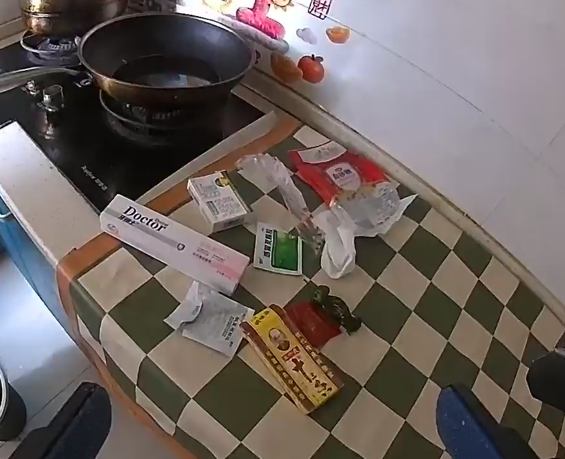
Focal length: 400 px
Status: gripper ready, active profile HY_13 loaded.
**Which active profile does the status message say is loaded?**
HY_13

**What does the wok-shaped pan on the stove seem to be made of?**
The pan seems to be made of metal.

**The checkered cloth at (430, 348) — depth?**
53.1 cm

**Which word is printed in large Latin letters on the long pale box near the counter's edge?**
Doctor

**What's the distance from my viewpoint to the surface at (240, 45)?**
67.8 cm

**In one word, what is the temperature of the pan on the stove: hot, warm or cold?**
Can't tell

